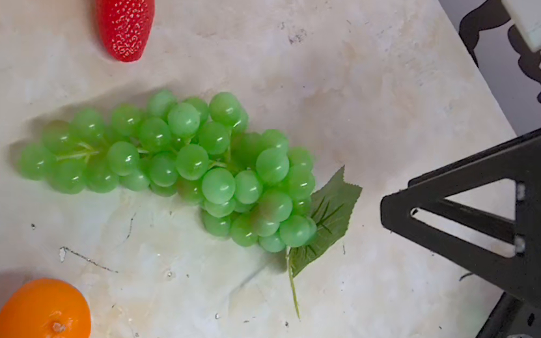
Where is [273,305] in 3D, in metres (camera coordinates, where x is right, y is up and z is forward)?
(0.001, -0.086, 0.293)

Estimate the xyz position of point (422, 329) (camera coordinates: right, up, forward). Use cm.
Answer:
(12.0, -12.3, 37.4)

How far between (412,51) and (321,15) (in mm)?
127

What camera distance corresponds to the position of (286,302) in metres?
0.301

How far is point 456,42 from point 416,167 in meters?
0.209

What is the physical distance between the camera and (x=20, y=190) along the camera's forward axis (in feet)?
0.714

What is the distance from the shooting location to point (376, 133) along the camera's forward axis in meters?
0.425

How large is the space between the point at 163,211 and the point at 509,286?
0.594ft

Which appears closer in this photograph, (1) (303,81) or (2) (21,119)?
(2) (21,119)

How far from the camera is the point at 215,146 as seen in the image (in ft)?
0.814

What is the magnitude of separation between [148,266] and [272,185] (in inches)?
3.36

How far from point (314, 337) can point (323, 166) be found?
5.02 inches

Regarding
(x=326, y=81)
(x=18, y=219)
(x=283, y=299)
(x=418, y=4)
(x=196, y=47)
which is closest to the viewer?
(x=18, y=219)

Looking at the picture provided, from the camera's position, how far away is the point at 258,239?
0.903 ft

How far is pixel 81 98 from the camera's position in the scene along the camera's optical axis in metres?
0.258

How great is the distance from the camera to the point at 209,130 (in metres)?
0.248

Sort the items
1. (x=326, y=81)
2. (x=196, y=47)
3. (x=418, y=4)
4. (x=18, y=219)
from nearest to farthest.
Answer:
1. (x=18, y=219)
2. (x=196, y=47)
3. (x=326, y=81)
4. (x=418, y=4)

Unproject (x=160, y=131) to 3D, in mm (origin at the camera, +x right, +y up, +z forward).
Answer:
(-62, 19, 239)

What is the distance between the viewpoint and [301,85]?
0.385m

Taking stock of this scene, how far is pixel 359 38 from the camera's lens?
45.9 centimetres

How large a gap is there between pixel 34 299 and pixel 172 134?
4.29 inches

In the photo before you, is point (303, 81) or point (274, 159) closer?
point (274, 159)

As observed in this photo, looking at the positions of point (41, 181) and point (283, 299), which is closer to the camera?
point (41, 181)
